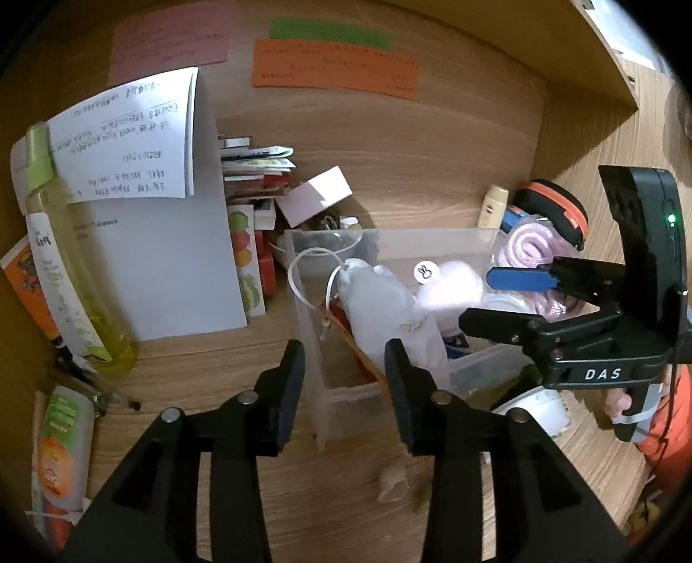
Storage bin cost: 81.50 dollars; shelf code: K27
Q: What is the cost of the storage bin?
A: The storage bin costs 81.50 dollars.
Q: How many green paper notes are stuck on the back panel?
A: There is one green note on the back panel.
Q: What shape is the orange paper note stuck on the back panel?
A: Rectangular
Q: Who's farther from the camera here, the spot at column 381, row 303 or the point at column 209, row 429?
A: The spot at column 381, row 303.
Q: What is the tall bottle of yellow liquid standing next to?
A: It is standing next to the white sheets of paper on the left.
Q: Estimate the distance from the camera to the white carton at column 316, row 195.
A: ~0.251 m.
